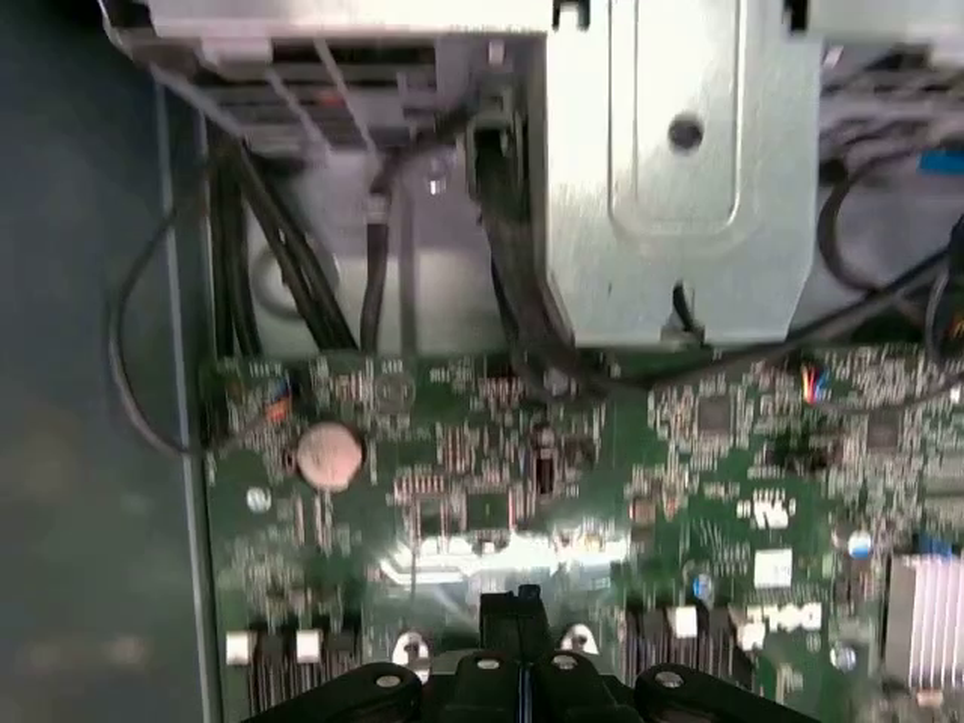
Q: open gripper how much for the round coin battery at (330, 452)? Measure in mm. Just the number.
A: 21
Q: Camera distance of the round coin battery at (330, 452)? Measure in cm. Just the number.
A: 18.2
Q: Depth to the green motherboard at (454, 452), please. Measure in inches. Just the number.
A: 7.5
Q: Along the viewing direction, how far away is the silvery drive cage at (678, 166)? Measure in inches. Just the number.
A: 4.0
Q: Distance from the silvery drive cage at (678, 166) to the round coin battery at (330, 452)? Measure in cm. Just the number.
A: 12.7
